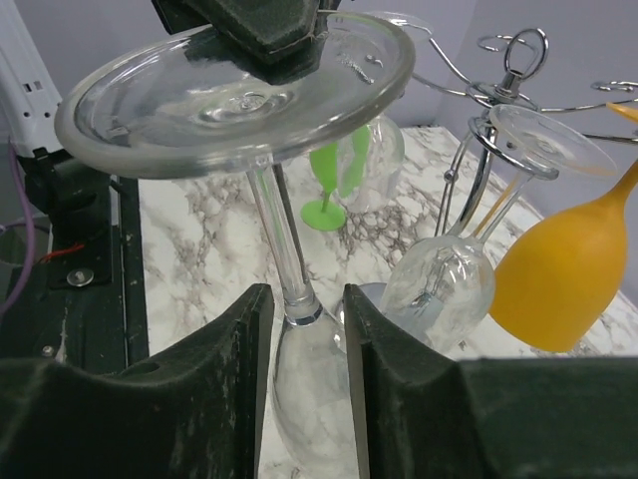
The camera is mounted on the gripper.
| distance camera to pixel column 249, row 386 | 11 cm |
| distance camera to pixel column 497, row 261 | 64 cm |
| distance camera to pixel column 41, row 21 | 59 cm |
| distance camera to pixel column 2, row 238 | 52 cm |
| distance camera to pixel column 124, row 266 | 52 cm |
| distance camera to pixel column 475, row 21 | 84 cm |
